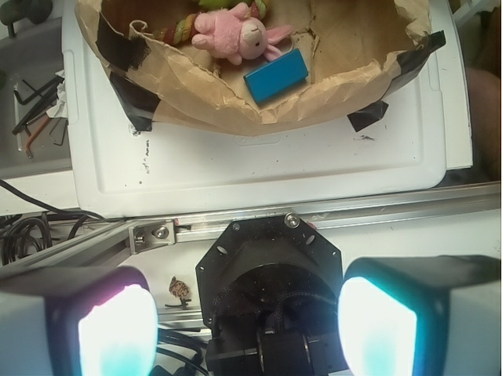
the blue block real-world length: 6.6 cm.
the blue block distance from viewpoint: 27.1 cm.
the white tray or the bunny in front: The bunny.
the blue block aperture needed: 3.1 cm.
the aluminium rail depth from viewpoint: 29.6 cm.
